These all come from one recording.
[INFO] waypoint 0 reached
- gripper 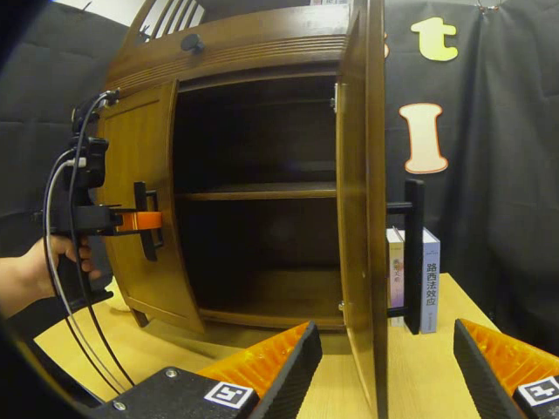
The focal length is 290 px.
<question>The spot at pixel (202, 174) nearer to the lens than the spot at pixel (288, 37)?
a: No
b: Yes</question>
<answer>a: No</answer>
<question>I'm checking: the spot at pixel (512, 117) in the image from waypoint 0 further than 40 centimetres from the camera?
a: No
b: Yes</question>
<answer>b: Yes</answer>
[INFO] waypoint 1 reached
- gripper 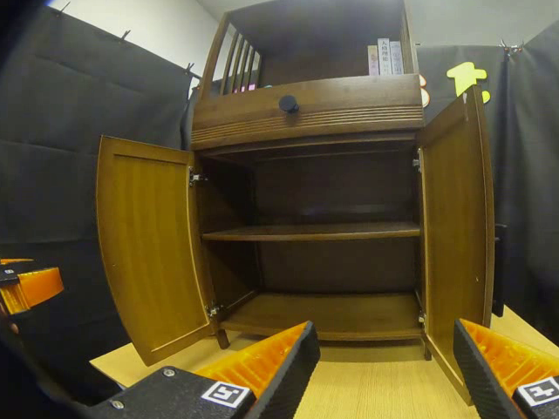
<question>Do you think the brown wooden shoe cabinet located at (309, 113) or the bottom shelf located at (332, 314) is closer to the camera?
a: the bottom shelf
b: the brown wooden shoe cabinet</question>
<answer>b: the brown wooden shoe cabinet</answer>
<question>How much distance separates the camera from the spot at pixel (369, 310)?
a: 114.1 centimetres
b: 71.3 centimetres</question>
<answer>b: 71.3 centimetres</answer>
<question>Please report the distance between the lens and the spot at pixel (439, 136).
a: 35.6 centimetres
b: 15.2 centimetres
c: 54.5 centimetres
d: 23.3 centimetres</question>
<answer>a: 35.6 centimetres</answer>
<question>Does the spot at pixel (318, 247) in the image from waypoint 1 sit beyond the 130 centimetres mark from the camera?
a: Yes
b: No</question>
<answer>b: No</answer>
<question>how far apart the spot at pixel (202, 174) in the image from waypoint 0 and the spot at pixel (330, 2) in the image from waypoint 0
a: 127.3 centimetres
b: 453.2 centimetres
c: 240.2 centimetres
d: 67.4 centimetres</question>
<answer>d: 67.4 centimetres</answer>
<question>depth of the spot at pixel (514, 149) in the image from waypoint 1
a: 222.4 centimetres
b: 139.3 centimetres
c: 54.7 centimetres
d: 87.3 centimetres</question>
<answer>d: 87.3 centimetres</answer>
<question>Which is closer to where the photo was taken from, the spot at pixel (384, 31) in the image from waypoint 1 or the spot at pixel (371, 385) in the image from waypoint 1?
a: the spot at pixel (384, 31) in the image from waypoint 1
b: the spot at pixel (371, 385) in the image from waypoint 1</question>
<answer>b: the spot at pixel (371, 385) in the image from waypoint 1</answer>
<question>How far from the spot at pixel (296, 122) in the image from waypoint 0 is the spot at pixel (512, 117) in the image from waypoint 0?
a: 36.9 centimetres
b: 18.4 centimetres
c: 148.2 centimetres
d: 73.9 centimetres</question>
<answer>d: 73.9 centimetres</answer>
